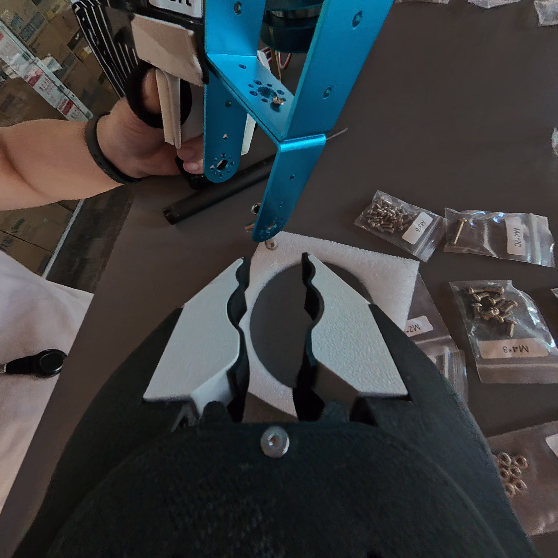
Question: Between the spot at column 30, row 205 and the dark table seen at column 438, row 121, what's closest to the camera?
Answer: The dark table seen at column 438, row 121

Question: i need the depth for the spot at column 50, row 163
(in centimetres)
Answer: Approximately 28 centimetres

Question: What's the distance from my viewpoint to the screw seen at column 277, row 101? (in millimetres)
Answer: Approximately 92 millimetres

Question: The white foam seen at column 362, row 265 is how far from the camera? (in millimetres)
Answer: Approximately 165 millimetres

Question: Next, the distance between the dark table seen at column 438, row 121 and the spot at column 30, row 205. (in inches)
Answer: Approximately 20 inches

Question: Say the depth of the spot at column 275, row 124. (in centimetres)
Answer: Approximately 9 centimetres

